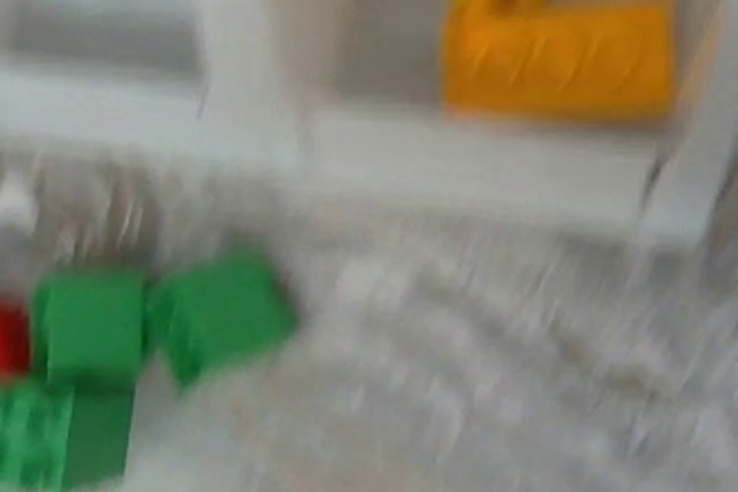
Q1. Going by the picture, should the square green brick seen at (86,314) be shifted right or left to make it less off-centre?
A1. right

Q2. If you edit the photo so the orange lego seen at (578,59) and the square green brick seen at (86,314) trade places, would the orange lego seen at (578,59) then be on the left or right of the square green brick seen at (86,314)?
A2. left

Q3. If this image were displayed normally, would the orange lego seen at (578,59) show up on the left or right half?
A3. right

